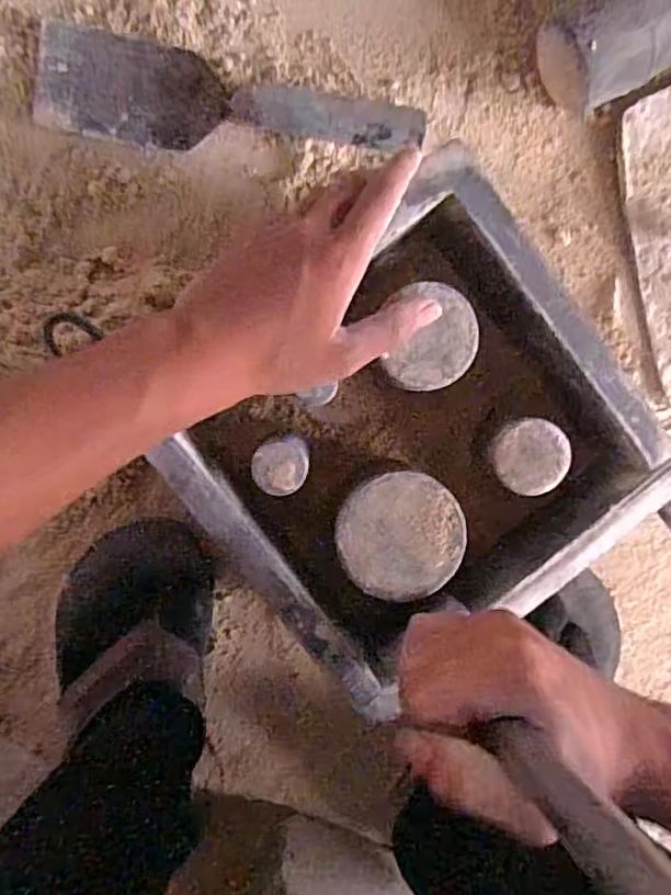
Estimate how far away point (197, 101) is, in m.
0.407
